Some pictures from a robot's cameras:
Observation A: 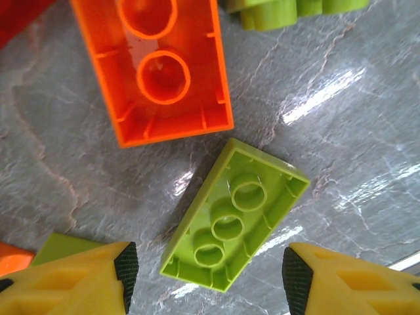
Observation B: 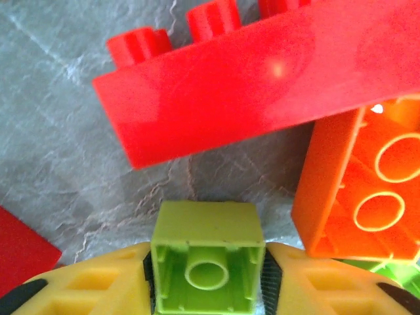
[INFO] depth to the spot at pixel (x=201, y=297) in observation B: 3.3 in.
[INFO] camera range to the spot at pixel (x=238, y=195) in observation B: 3.6 in.
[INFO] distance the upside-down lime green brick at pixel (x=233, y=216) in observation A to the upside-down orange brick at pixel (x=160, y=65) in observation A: 2.3 in.
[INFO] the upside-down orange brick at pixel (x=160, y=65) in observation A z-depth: 3.1 in.
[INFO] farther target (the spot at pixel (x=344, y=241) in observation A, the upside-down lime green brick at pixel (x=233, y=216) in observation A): The spot at pixel (x=344, y=241) in observation A.
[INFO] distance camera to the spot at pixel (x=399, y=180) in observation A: 4.3 in.
